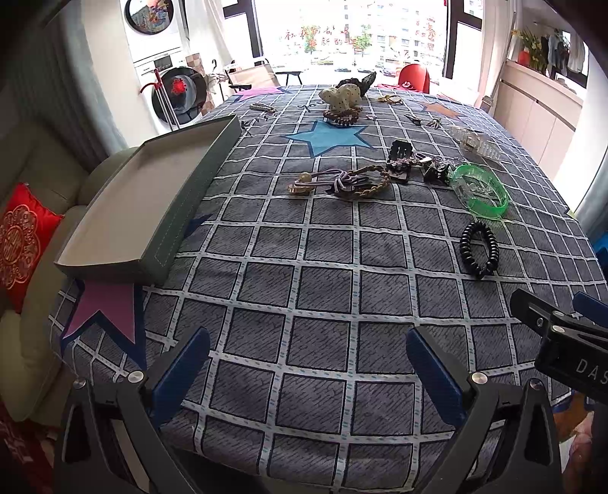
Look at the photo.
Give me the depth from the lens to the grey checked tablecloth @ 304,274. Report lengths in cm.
~17.1 centimeters
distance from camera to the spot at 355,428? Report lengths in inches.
~4.2 inches
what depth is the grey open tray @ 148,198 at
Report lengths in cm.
~25.5 centimeters
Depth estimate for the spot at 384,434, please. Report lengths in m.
~0.101 meters
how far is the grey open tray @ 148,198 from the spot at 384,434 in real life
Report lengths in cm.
~35.0 centimeters
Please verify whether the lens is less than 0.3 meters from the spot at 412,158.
yep
